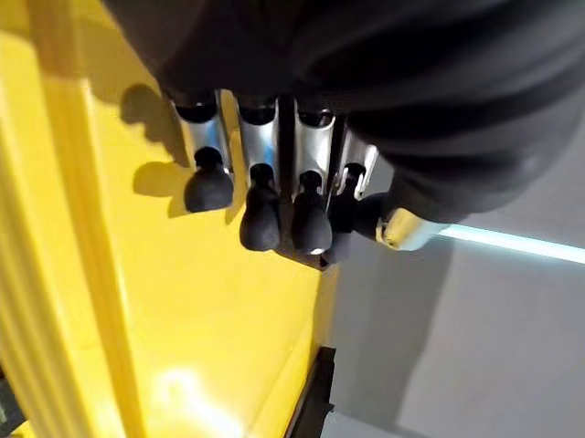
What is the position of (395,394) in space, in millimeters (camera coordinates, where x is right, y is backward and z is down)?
(316, -919, 514)

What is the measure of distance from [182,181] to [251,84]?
0.253ft

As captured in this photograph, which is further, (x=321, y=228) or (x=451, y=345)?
(x=451, y=345)

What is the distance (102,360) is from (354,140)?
133 mm

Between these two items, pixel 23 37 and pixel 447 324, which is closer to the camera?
pixel 23 37

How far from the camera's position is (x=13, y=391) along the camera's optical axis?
0.375ft

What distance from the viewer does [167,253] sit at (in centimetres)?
13.6

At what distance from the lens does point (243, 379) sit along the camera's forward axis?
240 mm

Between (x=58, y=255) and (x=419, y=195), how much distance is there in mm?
119

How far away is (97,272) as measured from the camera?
0.11 m

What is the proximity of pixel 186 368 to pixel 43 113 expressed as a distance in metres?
0.14

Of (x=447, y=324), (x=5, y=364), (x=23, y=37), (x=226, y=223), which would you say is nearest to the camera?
(x=23, y=37)

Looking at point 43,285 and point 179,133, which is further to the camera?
point 179,133

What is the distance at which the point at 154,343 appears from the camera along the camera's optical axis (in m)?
0.14

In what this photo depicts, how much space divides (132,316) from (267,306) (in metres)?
0.15

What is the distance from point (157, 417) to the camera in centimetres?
15.3

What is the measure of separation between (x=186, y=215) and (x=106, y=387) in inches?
3.20

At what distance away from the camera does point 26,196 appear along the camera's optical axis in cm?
8.7

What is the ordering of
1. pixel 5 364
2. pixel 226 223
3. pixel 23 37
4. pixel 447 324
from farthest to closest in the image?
pixel 447 324 > pixel 226 223 > pixel 5 364 > pixel 23 37

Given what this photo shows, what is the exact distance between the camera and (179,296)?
0.15m

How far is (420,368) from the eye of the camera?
86.2 centimetres

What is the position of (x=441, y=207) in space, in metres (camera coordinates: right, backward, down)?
(0.043, -0.084, -0.008)

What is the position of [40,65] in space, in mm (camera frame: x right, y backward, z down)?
(-75, -83, -50)
